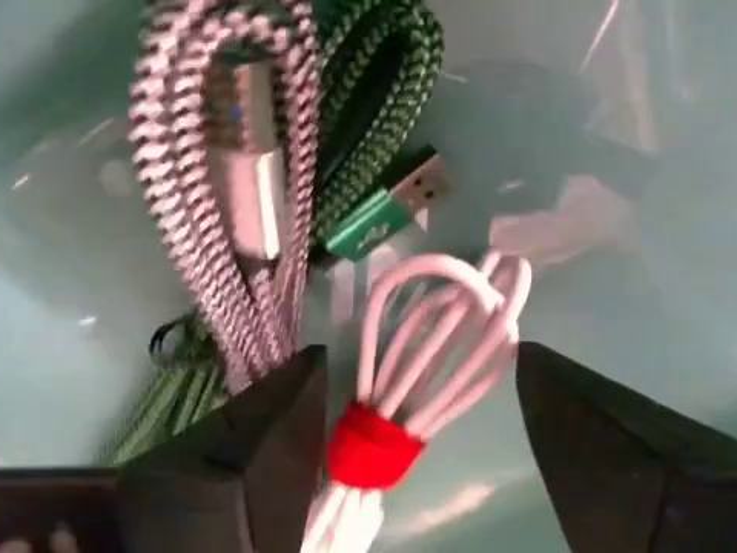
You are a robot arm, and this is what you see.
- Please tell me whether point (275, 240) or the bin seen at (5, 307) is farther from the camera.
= bin seen at (5, 307)
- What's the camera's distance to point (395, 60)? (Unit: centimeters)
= 9.5
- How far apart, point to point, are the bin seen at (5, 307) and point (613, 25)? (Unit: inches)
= 6.0
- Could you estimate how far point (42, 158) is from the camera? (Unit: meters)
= 0.106
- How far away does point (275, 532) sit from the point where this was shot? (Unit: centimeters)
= 7.0
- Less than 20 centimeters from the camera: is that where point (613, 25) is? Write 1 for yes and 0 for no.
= 1
